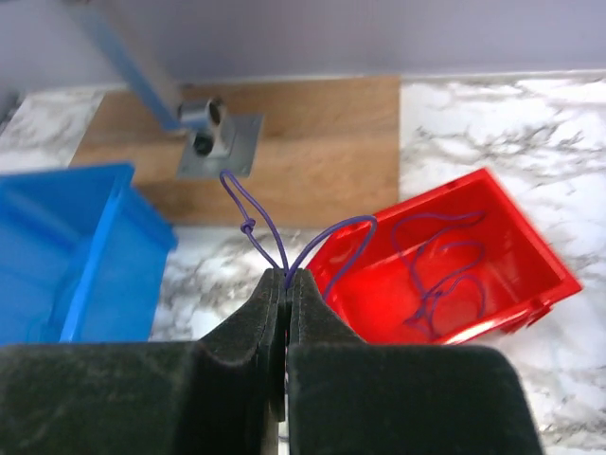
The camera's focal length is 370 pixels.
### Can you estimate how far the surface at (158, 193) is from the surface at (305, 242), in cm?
My estimate is 19 centimeters.

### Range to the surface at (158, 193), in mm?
Close to 449 millimeters.

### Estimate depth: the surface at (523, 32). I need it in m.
I'd say 0.42 meters.

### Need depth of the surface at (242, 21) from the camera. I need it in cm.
Around 47 centimeters.

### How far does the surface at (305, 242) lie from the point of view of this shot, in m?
Maybe 0.40 meters.

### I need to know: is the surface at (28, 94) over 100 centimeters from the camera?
no

